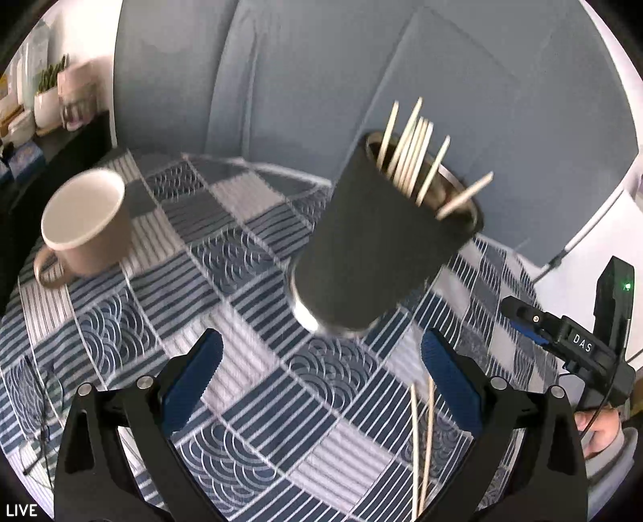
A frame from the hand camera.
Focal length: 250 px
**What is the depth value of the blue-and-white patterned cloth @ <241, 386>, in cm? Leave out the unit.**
17.9

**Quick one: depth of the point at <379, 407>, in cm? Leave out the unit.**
20.7

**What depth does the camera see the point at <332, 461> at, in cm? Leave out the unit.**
16.2

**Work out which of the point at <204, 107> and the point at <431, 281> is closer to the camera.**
point at <204, 107>

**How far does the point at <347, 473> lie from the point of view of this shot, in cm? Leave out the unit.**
15.7

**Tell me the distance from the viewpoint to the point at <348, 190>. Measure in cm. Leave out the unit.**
15.2

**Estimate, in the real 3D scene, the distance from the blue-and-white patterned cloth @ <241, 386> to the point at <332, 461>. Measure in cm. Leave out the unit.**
10.5

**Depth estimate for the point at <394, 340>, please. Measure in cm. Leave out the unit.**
25.8

